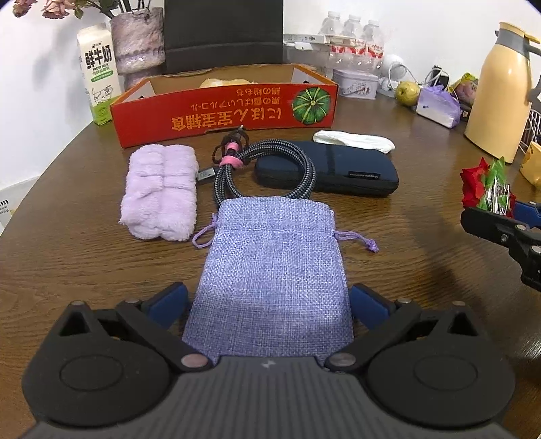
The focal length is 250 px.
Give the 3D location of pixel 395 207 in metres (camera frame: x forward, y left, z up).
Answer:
(0.221, -0.121, 0.017)

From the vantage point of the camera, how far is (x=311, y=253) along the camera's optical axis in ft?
0.55

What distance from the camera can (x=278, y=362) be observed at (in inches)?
2.32

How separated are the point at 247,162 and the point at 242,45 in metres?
0.38

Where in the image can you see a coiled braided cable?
[257, 172]

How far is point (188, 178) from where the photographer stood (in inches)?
7.36

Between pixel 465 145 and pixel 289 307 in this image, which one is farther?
pixel 465 145

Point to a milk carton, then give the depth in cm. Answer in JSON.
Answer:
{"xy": [98, 74], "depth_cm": 36.0}

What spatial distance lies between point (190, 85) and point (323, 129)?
12.42 inches

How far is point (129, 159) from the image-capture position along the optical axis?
0.961 ft

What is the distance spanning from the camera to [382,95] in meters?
0.59

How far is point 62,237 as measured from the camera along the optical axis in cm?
18.8

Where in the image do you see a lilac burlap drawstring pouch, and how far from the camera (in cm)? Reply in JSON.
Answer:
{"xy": [271, 270], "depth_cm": 15.9}

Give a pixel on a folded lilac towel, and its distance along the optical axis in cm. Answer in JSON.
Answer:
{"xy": [161, 192], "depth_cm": 17.3}

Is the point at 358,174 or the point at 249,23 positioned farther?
the point at 249,23

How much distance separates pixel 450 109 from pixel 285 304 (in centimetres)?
58.1

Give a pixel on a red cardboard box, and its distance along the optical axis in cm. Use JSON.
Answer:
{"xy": [223, 111], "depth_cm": 31.6}

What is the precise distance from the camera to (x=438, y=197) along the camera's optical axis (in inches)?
9.40

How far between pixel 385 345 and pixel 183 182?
170 millimetres

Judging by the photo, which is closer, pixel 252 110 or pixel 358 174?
pixel 358 174

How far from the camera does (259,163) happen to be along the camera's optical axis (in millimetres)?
232

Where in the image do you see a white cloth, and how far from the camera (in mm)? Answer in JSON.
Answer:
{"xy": [353, 140], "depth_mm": 287}

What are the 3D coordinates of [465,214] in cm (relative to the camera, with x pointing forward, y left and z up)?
(13.4, -13.4, 0.7)
